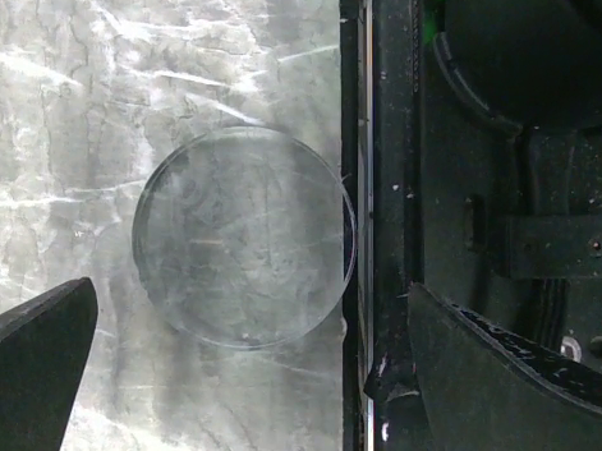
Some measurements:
3D dist pixel (119, 109) to pixel (217, 276): 5.8 cm
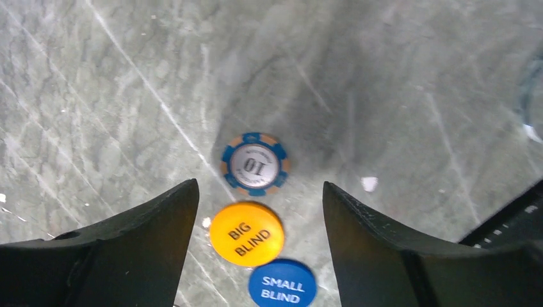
3D dist pixel (107, 45) to pixel (349, 254): 15.6 cm
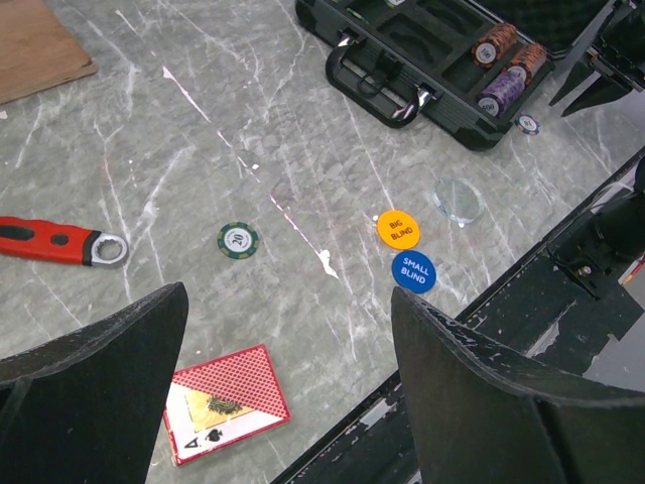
3D dist pixel (12, 323) to pixel (111, 50): 33.4 cm
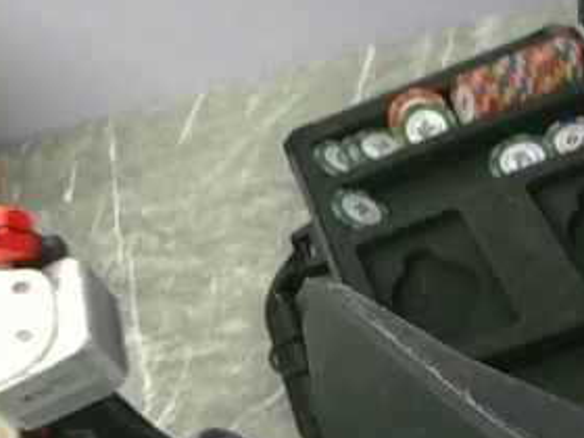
3D dist pixel (99, 32) to pixel (211, 341): 29.4 cm
